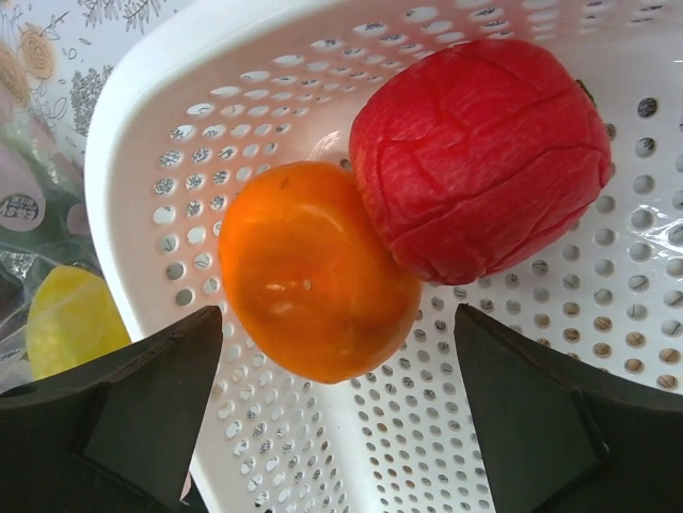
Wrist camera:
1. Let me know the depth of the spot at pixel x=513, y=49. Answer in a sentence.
The spot at pixel x=513, y=49 sits about 97 mm away.
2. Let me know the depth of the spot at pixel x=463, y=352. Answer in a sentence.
The spot at pixel x=463, y=352 sits about 139 mm away.
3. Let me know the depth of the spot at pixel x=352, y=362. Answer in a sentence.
The spot at pixel x=352, y=362 sits about 150 mm away.
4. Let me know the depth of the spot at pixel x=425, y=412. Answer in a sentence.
The spot at pixel x=425, y=412 sits about 219 mm away.
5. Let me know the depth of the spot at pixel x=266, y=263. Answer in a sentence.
The spot at pixel x=266, y=263 sits about 147 mm away.
